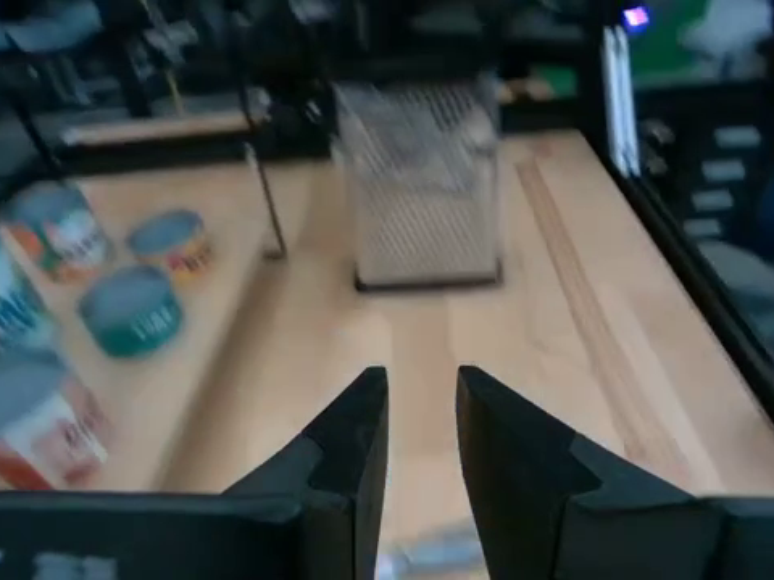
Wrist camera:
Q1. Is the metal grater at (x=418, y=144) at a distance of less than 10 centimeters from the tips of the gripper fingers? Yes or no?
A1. No

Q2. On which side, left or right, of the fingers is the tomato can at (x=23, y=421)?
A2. Left

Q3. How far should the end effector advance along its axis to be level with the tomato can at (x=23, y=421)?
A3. 12.0 centimeters

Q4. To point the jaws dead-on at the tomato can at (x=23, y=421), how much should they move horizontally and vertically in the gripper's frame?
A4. 18.1 centimeters to the left, then 8.9 centimeters down

